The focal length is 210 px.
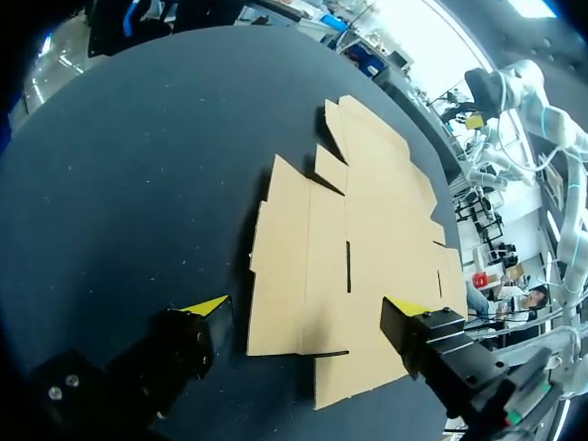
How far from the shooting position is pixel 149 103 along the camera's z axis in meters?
0.130

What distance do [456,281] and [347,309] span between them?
289mm

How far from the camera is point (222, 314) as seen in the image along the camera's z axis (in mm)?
92

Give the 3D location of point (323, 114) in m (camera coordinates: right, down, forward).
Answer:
(0.038, -0.143, 0.254)

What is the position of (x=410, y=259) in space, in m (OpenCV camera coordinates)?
(0.139, 0.046, 0.221)

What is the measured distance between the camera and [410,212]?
26.5 centimetres

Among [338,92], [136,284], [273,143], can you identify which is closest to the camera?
[136,284]

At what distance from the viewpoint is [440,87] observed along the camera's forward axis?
2688mm

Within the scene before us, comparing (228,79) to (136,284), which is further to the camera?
(228,79)

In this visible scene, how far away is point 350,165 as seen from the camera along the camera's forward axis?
22.5 cm

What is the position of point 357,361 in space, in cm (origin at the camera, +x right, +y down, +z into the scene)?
(4.9, 11.1, 13.2)

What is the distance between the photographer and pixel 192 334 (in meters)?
0.064

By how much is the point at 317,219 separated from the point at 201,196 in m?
0.091

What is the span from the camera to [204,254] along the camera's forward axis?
116mm

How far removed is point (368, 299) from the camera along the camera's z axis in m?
0.161

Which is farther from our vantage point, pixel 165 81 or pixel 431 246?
pixel 431 246

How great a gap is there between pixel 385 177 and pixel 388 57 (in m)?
4.208

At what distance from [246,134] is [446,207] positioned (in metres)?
0.464

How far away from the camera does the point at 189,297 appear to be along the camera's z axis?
0.333 feet

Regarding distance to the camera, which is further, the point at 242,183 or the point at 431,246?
the point at 431,246

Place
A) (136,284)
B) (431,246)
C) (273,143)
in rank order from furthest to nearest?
(431,246)
(273,143)
(136,284)

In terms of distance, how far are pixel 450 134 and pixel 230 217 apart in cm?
415.8

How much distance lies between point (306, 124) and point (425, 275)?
24.2 centimetres
